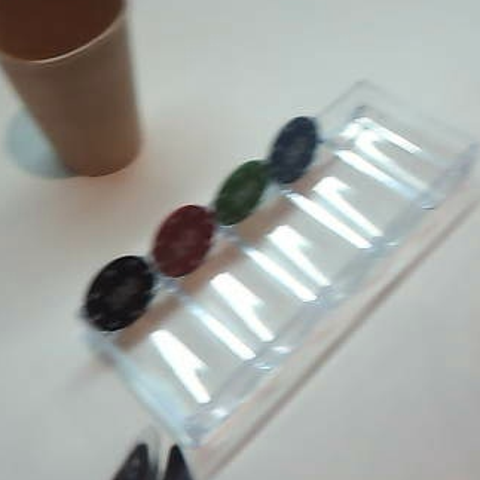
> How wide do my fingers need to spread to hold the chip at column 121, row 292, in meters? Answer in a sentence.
Side to side, the width of the chip at column 121, row 292 is about 0.037 m.
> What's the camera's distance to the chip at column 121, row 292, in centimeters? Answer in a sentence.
The camera is separated from the chip at column 121, row 292 by 30.3 cm.
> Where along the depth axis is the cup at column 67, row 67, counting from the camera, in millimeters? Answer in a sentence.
In this image, the depth of the cup at column 67, row 67 is roughly 309 mm.
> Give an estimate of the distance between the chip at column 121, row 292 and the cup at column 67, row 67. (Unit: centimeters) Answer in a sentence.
Going straight from the chip at column 121, row 292 to the cup at column 67, row 67 covers 10.5 cm.
